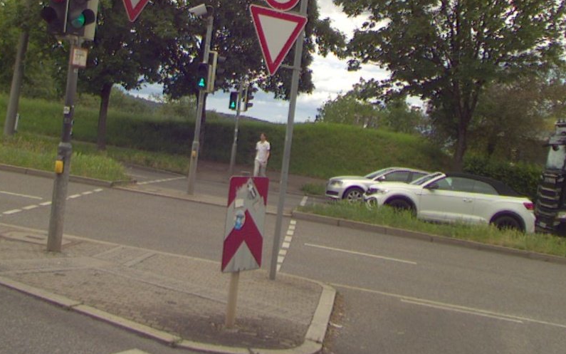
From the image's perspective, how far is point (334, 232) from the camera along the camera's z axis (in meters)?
14.7

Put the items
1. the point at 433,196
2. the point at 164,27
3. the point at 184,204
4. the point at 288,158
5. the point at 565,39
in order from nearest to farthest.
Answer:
1. the point at 184,204
2. the point at 433,196
3. the point at 565,39
4. the point at 164,27
5. the point at 288,158

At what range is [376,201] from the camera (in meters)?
18.2

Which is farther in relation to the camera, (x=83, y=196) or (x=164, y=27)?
(x=164, y=27)

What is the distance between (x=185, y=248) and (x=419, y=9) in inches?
687

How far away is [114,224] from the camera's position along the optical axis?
11211 mm

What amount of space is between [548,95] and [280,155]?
11989 millimetres

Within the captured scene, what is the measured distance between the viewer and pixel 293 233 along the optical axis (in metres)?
13.5

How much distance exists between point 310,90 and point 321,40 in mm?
3158

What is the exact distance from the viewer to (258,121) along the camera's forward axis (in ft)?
120

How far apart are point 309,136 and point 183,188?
15164 mm

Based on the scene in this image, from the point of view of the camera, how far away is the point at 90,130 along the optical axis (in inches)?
1256

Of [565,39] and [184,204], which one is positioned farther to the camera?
[565,39]

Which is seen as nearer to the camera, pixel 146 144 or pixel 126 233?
pixel 126 233

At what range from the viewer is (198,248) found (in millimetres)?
10332

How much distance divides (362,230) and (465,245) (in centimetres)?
218

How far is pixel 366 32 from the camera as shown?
26.1 meters

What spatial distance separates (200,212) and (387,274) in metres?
4.63

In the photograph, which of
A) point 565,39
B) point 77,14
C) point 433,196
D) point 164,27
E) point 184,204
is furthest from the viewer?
point 164,27

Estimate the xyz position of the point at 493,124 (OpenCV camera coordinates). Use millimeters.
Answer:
(8624, -2157, 30042)

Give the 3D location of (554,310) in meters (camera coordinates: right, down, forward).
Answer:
(3.83, 1.81, 10.62)

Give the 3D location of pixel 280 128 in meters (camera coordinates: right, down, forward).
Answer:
(-0.22, -2.35, 34.89)

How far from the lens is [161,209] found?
13.8 meters
